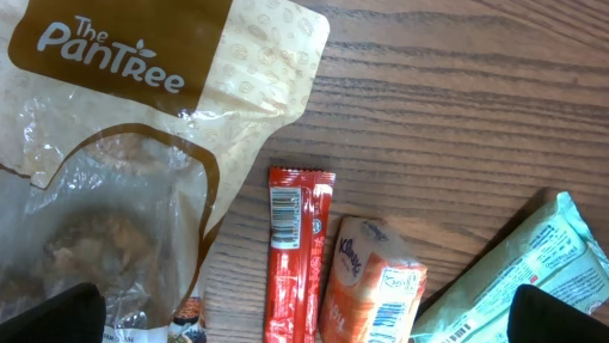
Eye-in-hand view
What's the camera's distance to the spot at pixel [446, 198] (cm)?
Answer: ~22.8 cm.
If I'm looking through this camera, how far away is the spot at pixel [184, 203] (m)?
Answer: ~0.181 m.
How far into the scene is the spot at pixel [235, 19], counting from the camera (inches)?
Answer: ~6.3 in.
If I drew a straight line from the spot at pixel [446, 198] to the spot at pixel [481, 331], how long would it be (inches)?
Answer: ~3.3 in.
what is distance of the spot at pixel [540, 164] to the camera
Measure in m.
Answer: ~0.237 m.
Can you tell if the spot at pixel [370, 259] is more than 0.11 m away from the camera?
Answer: Yes.
